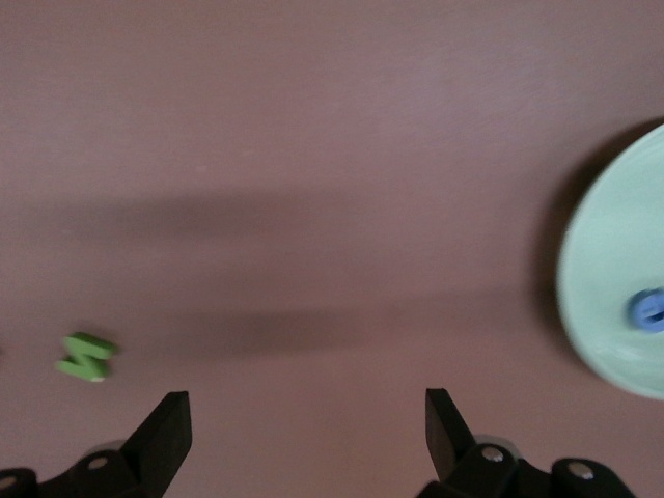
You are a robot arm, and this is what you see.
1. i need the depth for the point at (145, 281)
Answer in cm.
28
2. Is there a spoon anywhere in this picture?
No, there isn't.
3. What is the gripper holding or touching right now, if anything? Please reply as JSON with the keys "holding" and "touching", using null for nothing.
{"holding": null, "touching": null}
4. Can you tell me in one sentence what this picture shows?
Two black gripper fingers reach in over a plain pinkish-brown surface, with a small green letter-shaped piece on the left and a pale green round plate holding a small blue object on the right.
